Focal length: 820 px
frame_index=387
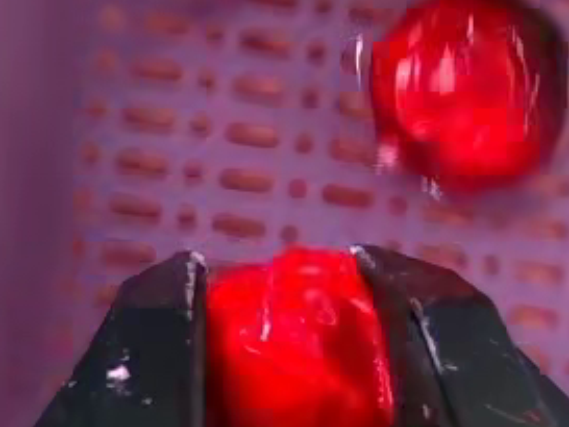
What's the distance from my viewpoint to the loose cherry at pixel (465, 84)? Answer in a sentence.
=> Seen from the camera, the loose cherry at pixel (465, 84) lies at a depth of 5.5 inches.
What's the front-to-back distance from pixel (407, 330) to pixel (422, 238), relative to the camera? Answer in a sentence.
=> How much farther pixel (422, 238) is than pixel (407, 330) from the camera: 2.8 inches.
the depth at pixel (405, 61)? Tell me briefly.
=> The distance from the camera to pixel (405, 61) is 5.5 inches.
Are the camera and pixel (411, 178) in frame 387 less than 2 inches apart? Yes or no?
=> No.
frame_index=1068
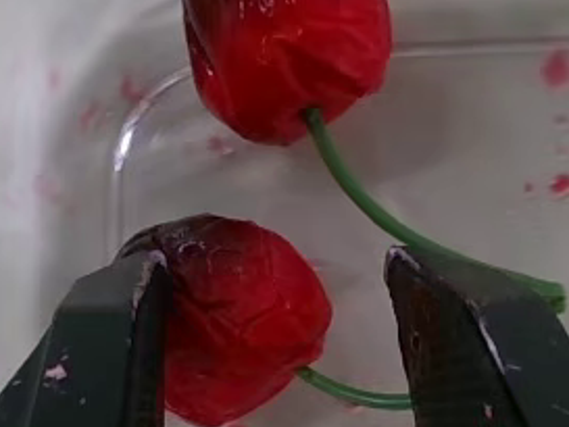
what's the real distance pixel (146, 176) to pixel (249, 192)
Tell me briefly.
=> Between pixel (146, 176) and pixel (249, 192), the distance is 0.6 inches.
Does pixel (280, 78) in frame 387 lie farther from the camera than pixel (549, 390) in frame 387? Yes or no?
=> Yes.
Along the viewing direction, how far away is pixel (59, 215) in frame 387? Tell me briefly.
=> The camera depth at pixel (59, 215) in frame 387 is 5.5 inches.
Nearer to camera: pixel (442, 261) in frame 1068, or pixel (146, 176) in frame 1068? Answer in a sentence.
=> Measured from the camera, the closer of pixel (442, 261) in frame 1068 and pixel (146, 176) in frame 1068 is pixel (442, 261) in frame 1068.
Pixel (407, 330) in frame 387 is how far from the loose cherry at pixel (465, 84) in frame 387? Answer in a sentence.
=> The actual distance between the loose cherry at pixel (465, 84) in frame 387 and pixel (407, 330) in frame 387 is close to 2.9 inches.
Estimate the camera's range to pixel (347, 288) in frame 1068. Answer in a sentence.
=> Measured from the camera, pixel (347, 288) in frame 1068 is 4.7 inches away.
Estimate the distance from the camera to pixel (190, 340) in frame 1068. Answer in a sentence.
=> From the look of it, pixel (190, 340) in frame 1068 is 3.9 inches from the camera.
